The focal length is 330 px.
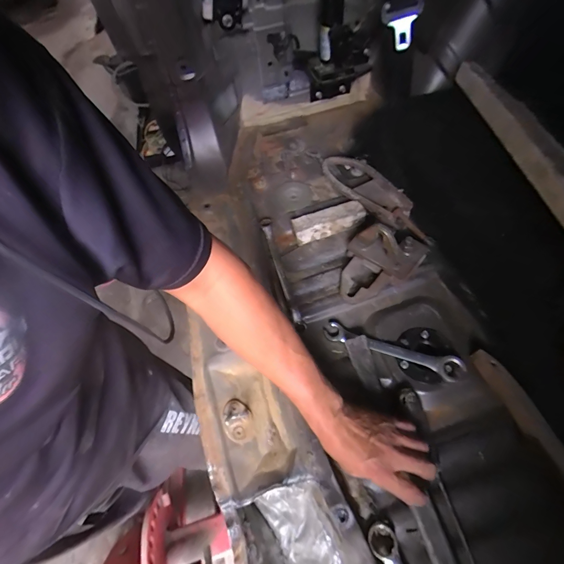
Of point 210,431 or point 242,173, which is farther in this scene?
point 242,173

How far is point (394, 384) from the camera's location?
1.630 feet

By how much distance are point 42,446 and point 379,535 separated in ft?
1.318

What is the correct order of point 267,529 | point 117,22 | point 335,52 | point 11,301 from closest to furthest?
point 11,301, point 267,529, point 117,22, point 335,52

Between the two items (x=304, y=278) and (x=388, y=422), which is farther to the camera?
(x=304, y=278)

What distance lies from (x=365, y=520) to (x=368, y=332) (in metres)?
0.261

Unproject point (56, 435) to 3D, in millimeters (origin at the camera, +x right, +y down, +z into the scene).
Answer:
(-195, 133, 281)

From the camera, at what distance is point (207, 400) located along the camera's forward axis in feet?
1.645

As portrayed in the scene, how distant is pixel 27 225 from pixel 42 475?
0.215 m

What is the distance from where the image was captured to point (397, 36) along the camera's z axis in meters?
0.590

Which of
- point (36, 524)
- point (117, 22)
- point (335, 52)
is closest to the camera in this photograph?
point (36, 524)

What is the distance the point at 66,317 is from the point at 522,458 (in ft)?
1.810

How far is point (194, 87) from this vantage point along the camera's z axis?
65.0 centimetres

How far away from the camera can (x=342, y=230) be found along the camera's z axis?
0.645m

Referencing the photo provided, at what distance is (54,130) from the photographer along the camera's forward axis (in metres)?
0.191

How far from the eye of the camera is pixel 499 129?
57.9 cm

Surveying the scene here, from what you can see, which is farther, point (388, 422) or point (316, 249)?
point (316, 249)

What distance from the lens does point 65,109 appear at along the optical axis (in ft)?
0.661

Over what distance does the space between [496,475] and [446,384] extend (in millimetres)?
123

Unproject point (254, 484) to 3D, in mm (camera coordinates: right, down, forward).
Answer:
(-38, 278, 447)

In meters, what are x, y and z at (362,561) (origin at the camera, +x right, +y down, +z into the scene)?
(0.094, 0.328, 0.383)

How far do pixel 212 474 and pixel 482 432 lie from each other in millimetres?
379

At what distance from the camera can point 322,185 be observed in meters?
0.731
